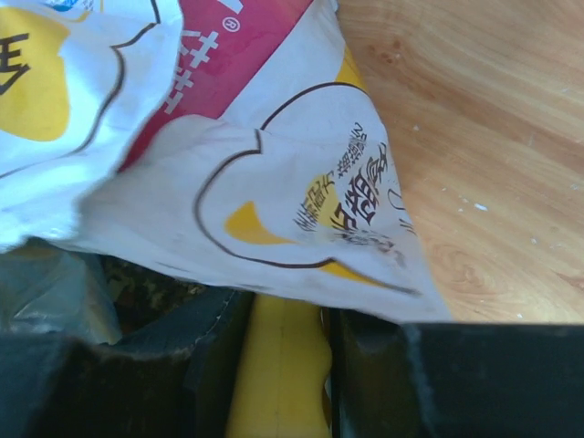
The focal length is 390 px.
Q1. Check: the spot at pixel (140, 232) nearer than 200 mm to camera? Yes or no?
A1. yes

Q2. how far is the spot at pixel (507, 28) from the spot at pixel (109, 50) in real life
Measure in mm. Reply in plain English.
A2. In the real scene, the spot at pixel (109, 50) and the spot at pixel (507, 28) are separated by 225 mm, point to point.

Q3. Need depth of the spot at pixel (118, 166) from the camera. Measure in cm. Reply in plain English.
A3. From where the picture was taken, the spot at pixel (118, 166) is about 9.3 cm away.

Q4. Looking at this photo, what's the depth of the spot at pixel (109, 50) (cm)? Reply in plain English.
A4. In camera coordinates, the spot at pixel (109, 50) has a depth of 11.0 cm.

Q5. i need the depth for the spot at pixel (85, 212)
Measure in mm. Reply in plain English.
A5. The camera is separated from the spot at pixel (85, 212) by 89 mm.

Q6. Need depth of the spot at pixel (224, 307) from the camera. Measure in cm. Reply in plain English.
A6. The spot at pixel (224, 307) is at a depth of 9.6 cm.

